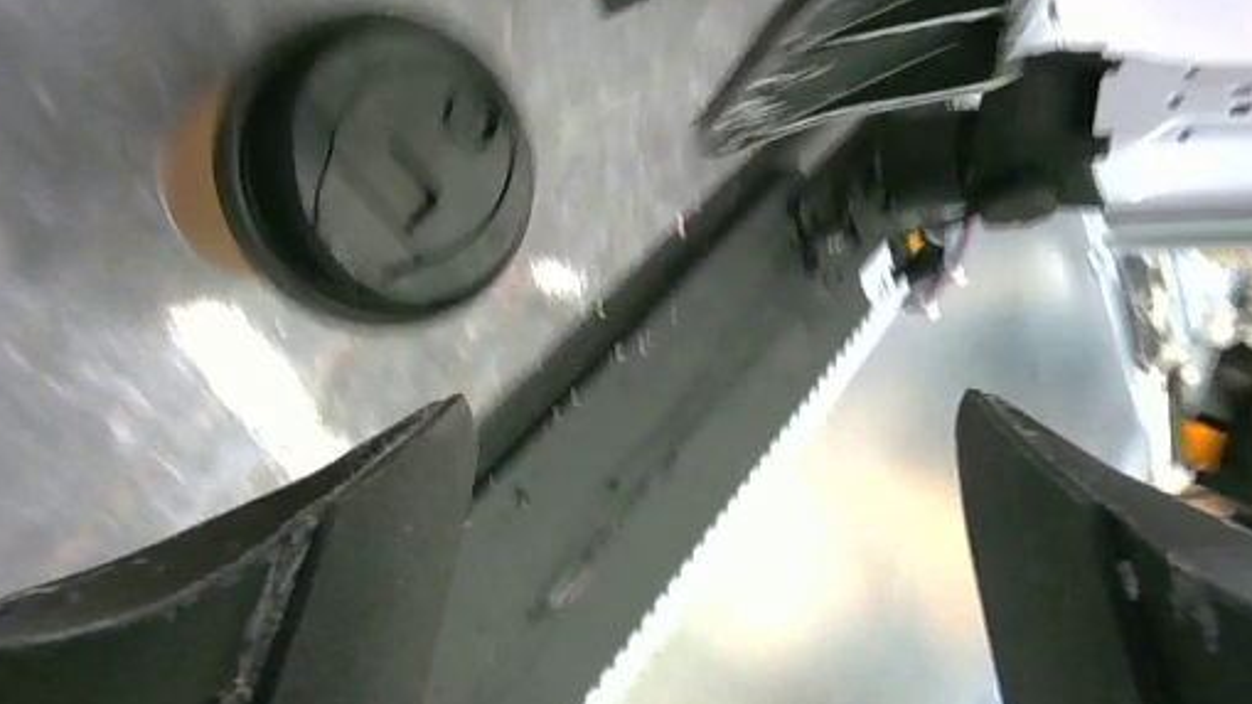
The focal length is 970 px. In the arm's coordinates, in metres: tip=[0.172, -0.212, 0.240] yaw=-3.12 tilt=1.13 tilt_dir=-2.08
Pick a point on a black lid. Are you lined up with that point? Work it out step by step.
Black lid: at (372, 146)
Going straight down, the gripper lands at: (179, 360)
Gap right in the image ≈ 0.010 m
Gap up in the image ≈ 0.058 m
Image right, in the arm's axes = (cos(yaw), sin(yaw)) = (cos(-3.12), sin(-3.12)) = (-1.000, -0.022)
Image up, in the arm's axes = (-sin(yaw), cos(yaw)) = (0.022, -1.000)
Move = gap right · image right + gap up · image up = 0.010 · (-1.000, -0.022) + 0.058 · (0.022, -1.000) = (-0.009, -0.058) m
New position = tip + move = (0.172, -0.212) + (-0.009, -0.058) = (0.163, -0.270) m
Length of the move = √((-0.009)² + (-0.058)²) = 0.059 m
Lined up (within 0.02 m)? 0.059 ≥ 0.02, so no
